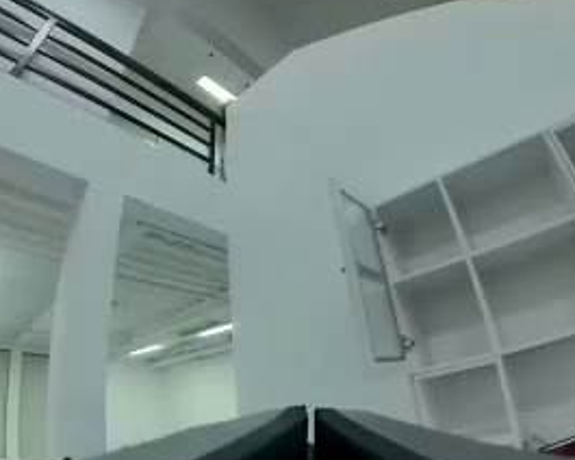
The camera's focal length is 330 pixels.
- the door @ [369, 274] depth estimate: 101.9cm.
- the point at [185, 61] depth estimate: 393.2cm.
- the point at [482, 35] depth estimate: 144.6cm.
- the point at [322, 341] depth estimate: 153.5cm.
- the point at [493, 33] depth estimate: 140.7cm.
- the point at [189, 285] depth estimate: 365.7cm.
